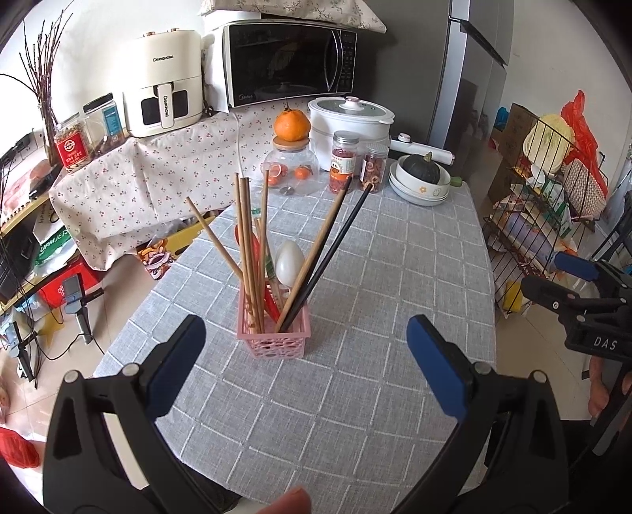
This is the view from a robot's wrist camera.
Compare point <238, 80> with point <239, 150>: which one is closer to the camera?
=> Looks like point <238, 80>.
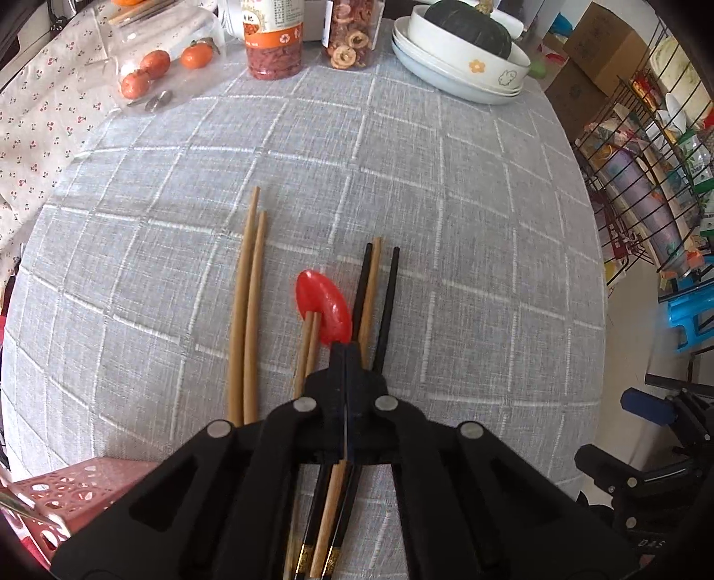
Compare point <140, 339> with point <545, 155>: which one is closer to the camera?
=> Looks like point <140, 339>.
